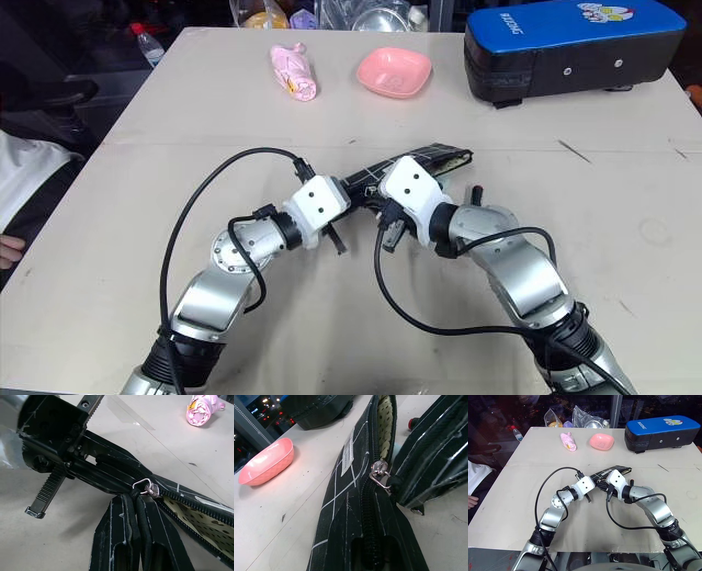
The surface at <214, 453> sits 11 in from the camera.
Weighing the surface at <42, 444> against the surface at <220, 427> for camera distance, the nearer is the surface at <42, 444>.
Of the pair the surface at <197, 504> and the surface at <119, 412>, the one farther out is the surface at <119, 412>.
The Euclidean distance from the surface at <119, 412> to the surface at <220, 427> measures 10 in.
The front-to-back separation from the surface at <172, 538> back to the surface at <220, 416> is 13 in.
